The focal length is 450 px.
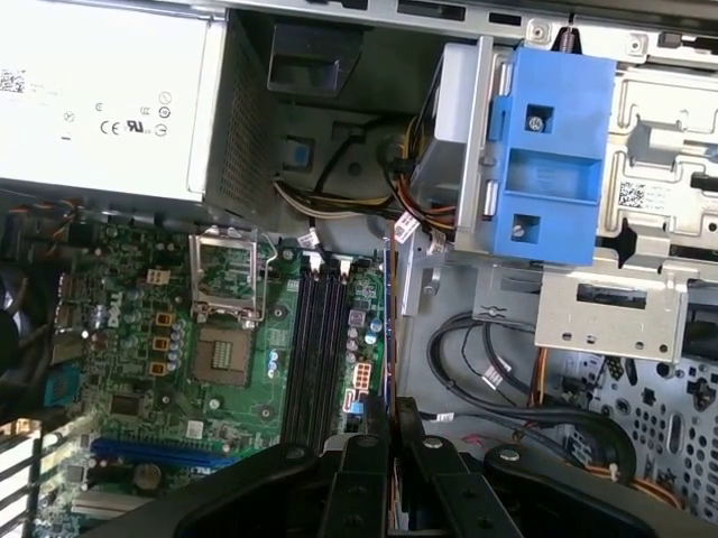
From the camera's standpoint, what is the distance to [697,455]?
21.6 centimetres

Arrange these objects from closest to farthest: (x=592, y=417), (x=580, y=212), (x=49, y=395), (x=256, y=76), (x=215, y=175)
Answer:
(x=580, y=212) < (x=215, y=175) < (x=256, y=76) < (x=592, y=417) < (x=49, y=395)

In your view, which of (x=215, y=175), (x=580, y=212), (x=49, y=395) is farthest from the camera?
(x=49, y=395)

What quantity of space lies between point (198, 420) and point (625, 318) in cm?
28.7

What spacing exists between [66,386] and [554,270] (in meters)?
0.335

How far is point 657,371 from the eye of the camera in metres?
0.246

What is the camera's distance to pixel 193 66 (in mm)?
184

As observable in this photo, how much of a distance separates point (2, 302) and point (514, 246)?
0.264 meters

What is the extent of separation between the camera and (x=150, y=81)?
0.184 m

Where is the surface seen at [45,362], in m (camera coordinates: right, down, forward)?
(-0.199, 0.056, 0.277)

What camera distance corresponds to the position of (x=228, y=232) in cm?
29.9

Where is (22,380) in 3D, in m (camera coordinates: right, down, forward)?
(-0.200, 0.063, 0.260)

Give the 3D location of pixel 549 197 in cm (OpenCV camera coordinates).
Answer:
(7.3, -2.9, 17.0)

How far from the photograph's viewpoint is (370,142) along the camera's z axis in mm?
335

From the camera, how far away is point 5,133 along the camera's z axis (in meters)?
0.184

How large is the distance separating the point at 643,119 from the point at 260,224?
0.211m

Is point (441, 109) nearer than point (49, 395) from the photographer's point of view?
Yes

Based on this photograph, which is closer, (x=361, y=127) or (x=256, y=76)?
(x=256, y=76)

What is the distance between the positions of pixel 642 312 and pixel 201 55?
0.211m

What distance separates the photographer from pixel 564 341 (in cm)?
18.0

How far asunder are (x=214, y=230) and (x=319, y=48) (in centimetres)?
15.6

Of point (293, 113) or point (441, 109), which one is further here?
point (293, 113)

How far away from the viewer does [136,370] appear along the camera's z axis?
32.7cm
